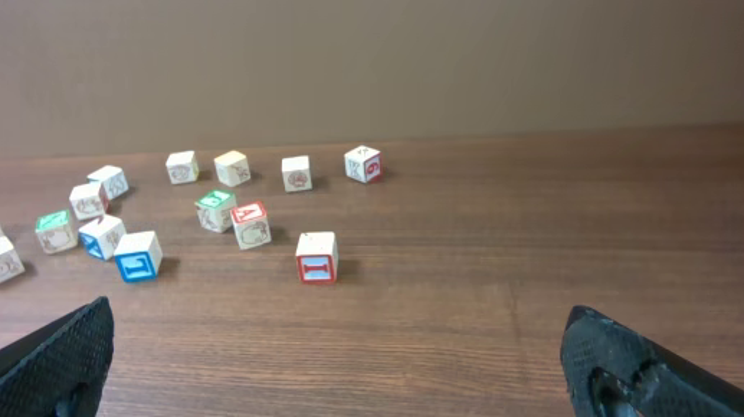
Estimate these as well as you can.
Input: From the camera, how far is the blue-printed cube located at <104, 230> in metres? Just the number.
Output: 0.44
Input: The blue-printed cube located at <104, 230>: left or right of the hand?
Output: left
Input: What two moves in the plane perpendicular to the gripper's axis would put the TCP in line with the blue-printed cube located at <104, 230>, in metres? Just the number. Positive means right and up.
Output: (-0.22, -0.17)
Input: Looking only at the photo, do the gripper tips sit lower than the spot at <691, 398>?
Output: no
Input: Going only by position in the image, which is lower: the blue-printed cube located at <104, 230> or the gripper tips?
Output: the gripper tips
